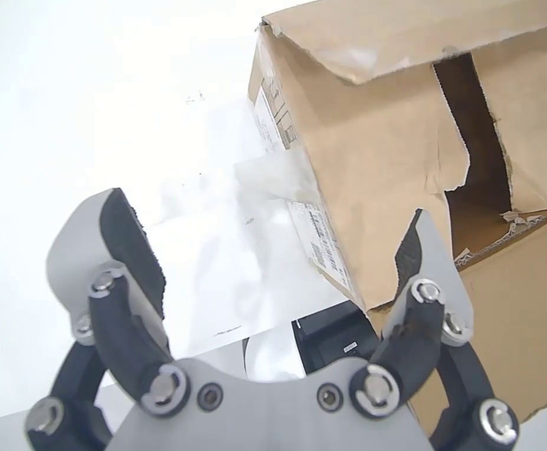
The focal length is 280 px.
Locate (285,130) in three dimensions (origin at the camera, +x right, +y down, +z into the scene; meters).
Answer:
(0.010, -0.079, 0.227)

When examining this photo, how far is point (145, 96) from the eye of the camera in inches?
12.69

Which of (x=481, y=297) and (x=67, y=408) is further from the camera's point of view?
(x=481, y=297)

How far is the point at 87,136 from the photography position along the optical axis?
31.8 centimetres

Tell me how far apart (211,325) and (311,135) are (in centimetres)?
28.7

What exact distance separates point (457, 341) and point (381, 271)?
14.9cm

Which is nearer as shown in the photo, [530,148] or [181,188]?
[530,148]

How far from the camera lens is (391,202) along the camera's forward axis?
0.709 ft

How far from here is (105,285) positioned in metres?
0.079

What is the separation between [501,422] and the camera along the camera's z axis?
67 millimetres

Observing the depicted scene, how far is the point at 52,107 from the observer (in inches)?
12.04

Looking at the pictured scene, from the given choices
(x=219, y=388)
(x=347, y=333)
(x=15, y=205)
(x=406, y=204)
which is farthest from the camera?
(x=347, y=333)

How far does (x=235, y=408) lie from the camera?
0.199 feet

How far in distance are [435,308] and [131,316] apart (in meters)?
0.087

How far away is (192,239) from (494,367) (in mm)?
324

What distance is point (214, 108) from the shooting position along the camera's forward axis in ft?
1.109

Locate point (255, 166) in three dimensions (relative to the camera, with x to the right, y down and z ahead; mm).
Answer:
(-23, -76, 358)
